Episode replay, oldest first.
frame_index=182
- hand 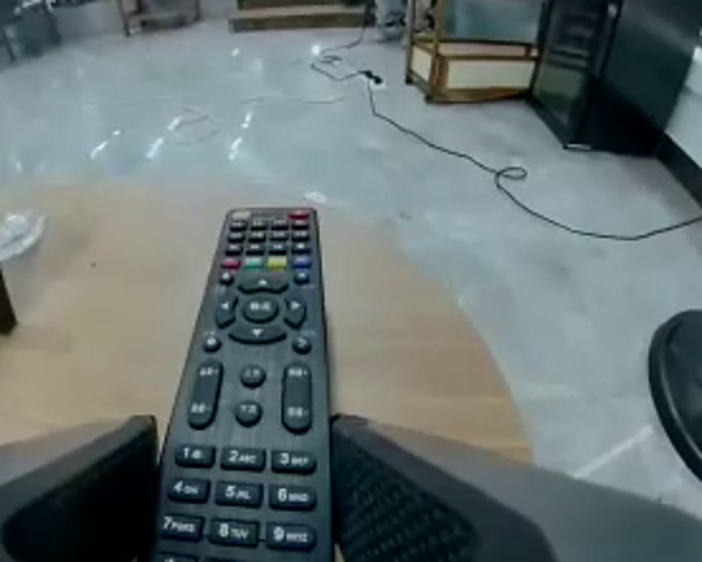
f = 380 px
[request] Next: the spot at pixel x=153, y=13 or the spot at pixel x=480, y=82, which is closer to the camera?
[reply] The spot at pixel x=480, y=82.
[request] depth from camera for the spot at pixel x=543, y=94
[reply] Looks like 4.5 ft.
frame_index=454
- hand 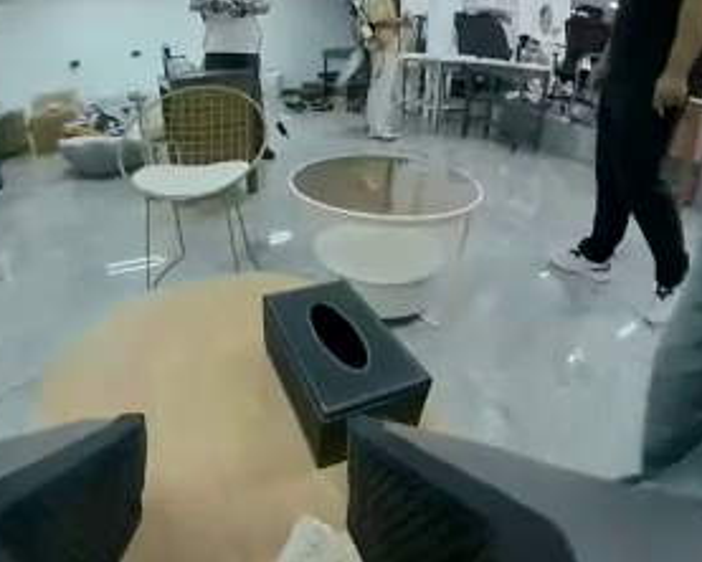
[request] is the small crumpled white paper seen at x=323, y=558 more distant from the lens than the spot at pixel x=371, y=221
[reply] Nope
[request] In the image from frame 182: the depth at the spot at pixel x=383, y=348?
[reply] 0.6 ft.
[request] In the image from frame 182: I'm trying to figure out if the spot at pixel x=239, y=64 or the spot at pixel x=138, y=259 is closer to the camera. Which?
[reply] the spot at pixel x=138, y=259
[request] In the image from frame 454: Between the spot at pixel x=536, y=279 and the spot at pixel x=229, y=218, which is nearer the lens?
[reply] The spot at pixel x=536, y=279, it seems.
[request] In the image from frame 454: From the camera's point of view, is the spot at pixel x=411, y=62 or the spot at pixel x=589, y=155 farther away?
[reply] That's the spot at pixel x=411, y=62.
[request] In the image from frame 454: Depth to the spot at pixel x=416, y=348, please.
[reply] I'd estimate 4.1 ft.
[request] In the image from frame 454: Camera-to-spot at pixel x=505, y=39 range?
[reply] Somewhere near 11.5 ft.
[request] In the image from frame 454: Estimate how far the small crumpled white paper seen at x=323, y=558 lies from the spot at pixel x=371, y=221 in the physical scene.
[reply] Straight line: 2.5 ft.
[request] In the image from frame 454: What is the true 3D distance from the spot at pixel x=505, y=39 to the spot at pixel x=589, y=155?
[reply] I'd say 4.9 ft.
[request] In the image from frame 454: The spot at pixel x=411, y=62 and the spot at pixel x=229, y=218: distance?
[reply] I'd say 11.1 ft.
